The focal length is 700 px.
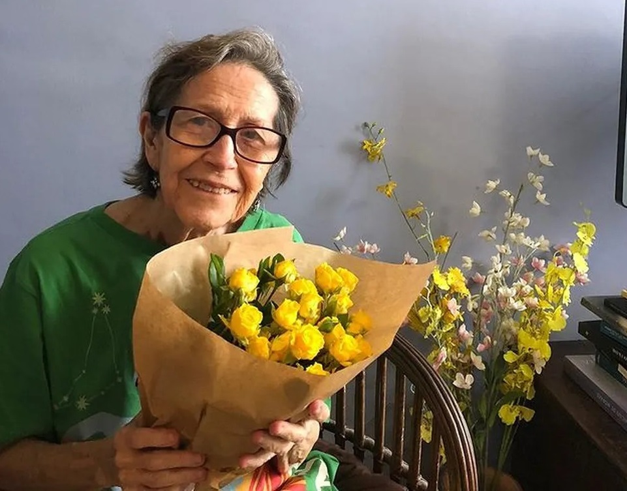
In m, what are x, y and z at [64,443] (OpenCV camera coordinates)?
(-0.38, 0.30, 1.07)

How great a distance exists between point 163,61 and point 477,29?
2.66 ft

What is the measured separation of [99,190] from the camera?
1578mm

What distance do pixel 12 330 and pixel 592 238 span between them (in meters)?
1.29

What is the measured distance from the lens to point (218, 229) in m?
1.17

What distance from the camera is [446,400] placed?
3.64 feet

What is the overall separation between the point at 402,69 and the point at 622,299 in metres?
0.72

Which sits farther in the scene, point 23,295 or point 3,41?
point 3,41

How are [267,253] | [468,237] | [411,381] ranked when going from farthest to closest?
[468,237] → [411,381] → [267,253]

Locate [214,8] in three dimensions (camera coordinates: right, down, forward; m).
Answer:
(-0.21, -0.51, 1.51)

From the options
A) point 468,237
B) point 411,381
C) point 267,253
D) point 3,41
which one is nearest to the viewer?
point 267,253

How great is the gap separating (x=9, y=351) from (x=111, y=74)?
0.70 metres

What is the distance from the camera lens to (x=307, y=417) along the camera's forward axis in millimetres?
802

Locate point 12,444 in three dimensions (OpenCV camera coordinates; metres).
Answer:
(-0.45, 0.30, 1.06)

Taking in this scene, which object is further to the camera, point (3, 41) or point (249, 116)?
point (3, 41)

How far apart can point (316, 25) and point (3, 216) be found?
810 millimetres

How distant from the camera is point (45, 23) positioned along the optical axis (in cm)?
146

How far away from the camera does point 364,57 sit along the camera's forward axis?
1588mm

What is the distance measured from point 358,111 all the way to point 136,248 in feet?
2.31

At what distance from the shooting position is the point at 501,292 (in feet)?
4.99

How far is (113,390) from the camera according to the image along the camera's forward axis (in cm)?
111

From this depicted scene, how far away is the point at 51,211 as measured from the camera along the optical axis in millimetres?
1569

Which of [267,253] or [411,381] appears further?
[411,381]
